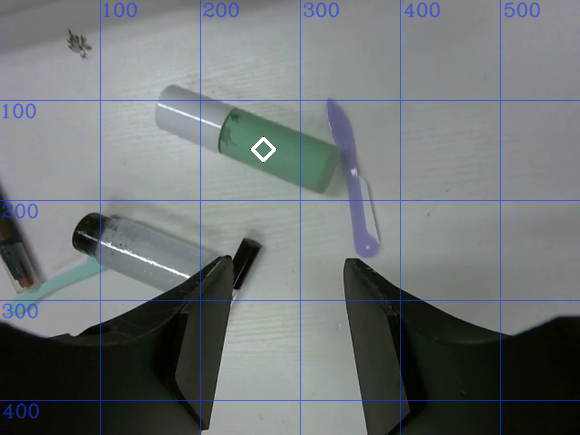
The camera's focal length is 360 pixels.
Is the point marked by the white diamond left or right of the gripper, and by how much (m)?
0.015 metres to the left

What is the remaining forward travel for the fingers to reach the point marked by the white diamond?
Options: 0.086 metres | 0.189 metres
0.086 metres

